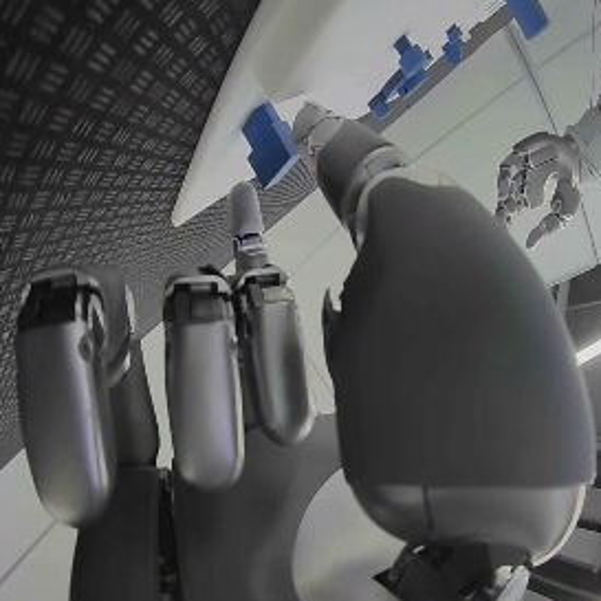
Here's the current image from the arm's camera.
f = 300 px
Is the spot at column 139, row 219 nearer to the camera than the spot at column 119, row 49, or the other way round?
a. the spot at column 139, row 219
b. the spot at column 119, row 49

b

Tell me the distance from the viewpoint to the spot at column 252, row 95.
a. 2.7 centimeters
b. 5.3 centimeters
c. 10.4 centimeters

c

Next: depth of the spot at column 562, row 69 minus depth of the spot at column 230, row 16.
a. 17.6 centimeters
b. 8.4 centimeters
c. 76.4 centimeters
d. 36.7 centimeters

c

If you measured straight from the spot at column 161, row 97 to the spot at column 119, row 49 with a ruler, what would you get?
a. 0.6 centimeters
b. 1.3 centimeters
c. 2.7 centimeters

c

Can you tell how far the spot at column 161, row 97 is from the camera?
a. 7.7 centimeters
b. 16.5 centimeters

a

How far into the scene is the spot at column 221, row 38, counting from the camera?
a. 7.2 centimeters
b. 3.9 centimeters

a

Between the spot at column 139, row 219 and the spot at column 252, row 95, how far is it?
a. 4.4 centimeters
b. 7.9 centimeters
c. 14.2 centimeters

b

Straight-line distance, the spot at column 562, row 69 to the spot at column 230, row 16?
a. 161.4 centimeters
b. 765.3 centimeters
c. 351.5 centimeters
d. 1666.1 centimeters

a

